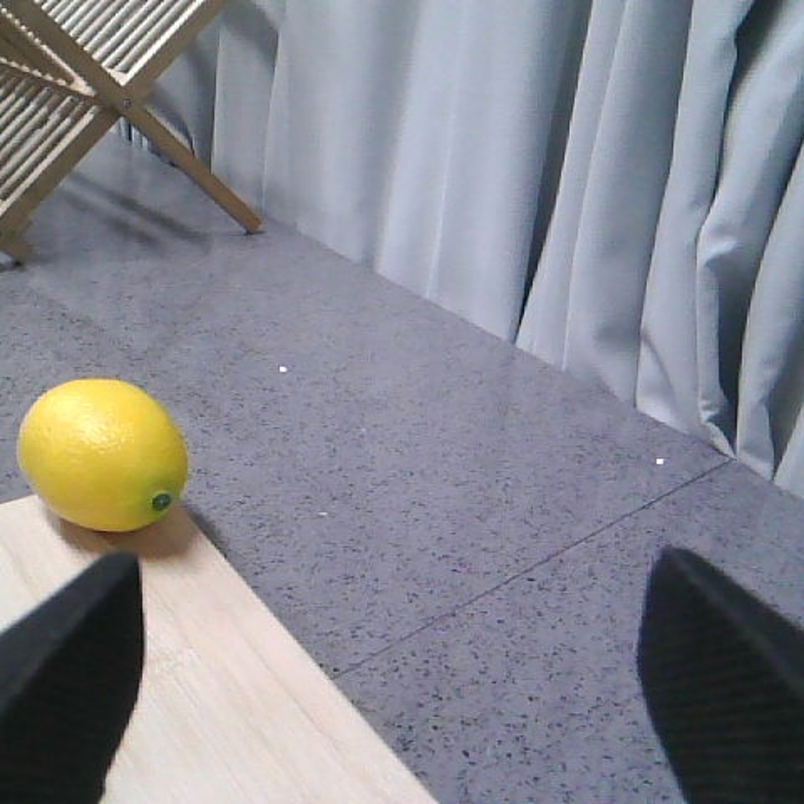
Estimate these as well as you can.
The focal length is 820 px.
For the yellow lemon, the width is 8 cm.
The yellow lemon appears at a camera distance of 35 cm.
